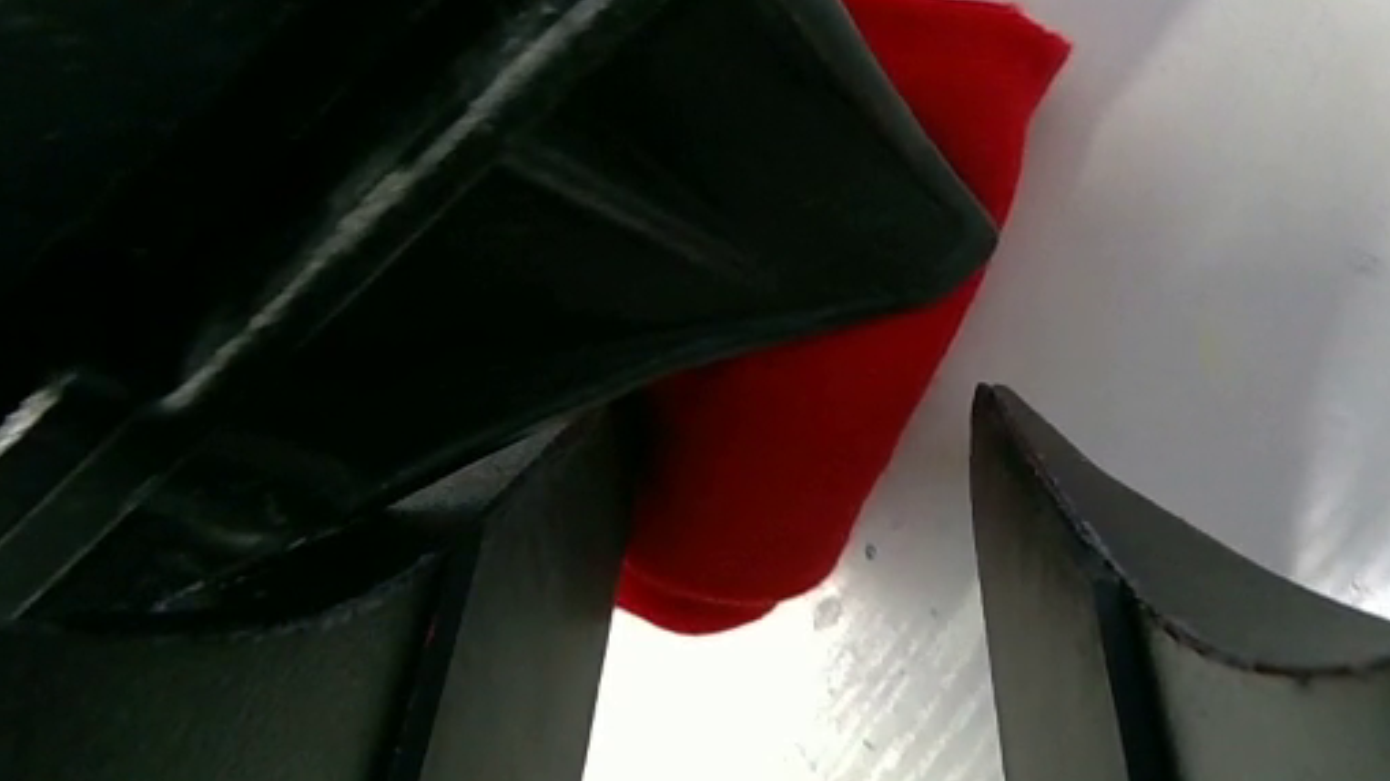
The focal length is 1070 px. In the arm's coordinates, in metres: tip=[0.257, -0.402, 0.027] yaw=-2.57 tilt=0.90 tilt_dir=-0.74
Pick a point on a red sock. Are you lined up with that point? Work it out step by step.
Red sock: pixel (779, 435)
Going straight down, the gripper lands at: (802, 404)
Offset right in the picture ≈ 0.002 m
Offset up in the picture ≈ -0.002 m
Picture right, in the arm's axes = (cos(yaw), sin(yaw)) = (cos(-2.57), sin(-2.57)) = (-0.841, -0.541)
Picture up, in the arm's axes = (-sin(yaw), cos(yaw)) = (0.541, -0.841)
Move = offset right · picture right + offset up · picture up = 0.002 · (-0.841, -0.541) + (-0.002) · (0.541, -0.841) = (-0.003, 0.001) m
Goal = tip + move = (0.257, -0.402) + (-0.003, 0.001) = (0.254, -0.401) m
Length of the move = √((-0.003)² + 0.001²) = 0.003 m
Lined up (within 0.02 m)? 0.003 < 0.02, so yes
